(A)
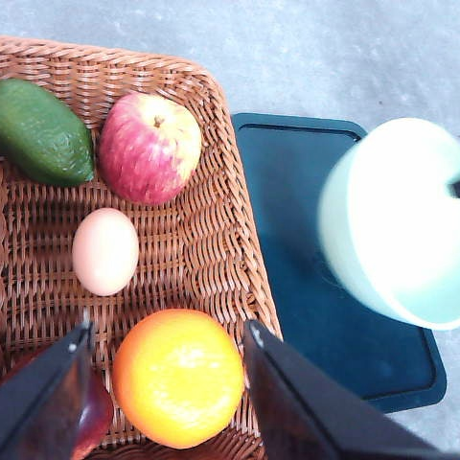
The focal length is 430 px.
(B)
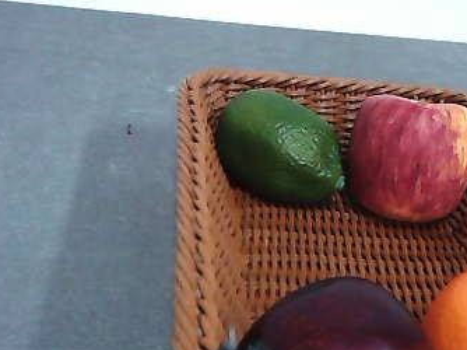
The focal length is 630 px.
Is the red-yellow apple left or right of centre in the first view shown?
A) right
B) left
B) left
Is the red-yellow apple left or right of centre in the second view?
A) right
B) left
A) right
